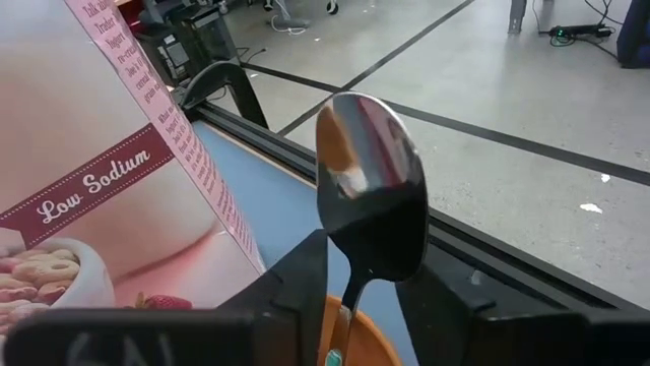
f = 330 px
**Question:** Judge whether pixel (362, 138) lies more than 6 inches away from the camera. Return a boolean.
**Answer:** False

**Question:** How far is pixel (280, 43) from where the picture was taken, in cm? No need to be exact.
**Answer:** Somewhere near 300 centimeters.

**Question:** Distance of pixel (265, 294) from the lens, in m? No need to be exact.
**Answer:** I'd estimate 0.06 meters.

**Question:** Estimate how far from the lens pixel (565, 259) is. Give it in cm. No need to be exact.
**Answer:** I'd estimate 108 centimeters.

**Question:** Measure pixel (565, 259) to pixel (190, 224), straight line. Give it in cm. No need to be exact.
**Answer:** Roughly 127 centimeters in a straight line.

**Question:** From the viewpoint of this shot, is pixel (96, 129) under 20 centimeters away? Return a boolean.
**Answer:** True

